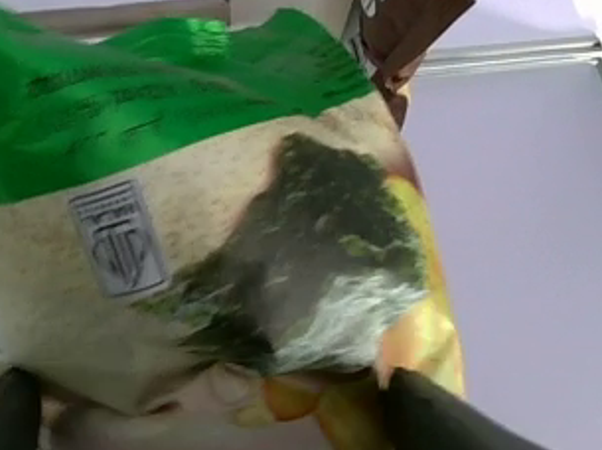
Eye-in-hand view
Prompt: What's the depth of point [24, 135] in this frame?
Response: 5.0 inches

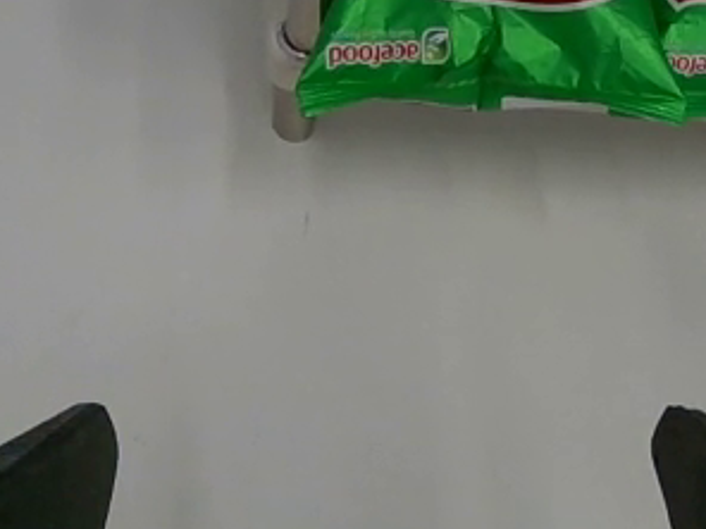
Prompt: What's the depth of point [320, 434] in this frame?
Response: 16.7 inches

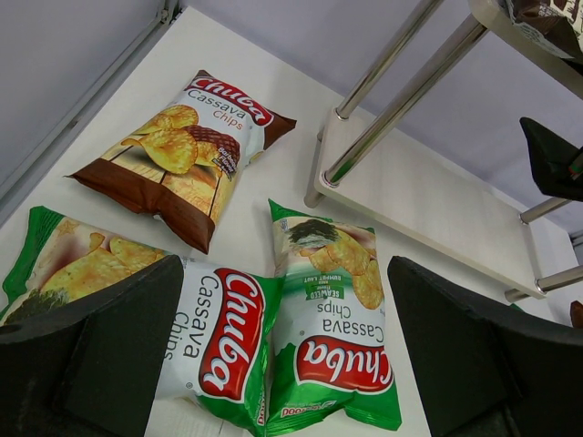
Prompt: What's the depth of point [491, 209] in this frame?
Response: 27.8 inches

